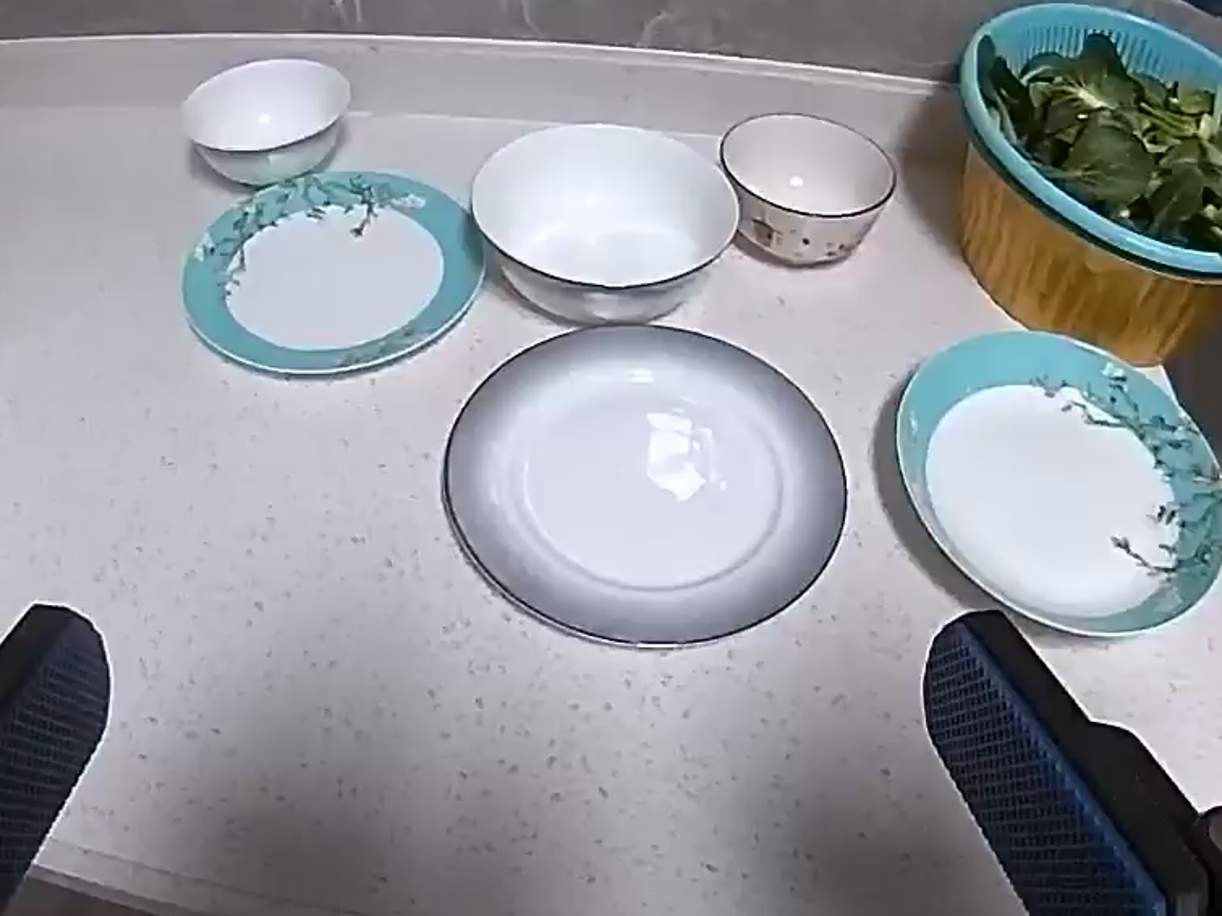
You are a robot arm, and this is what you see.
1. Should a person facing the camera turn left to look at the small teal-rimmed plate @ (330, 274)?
no
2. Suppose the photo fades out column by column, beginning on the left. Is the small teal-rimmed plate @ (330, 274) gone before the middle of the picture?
yes
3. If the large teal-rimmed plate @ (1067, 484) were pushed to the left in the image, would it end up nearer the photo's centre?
yes
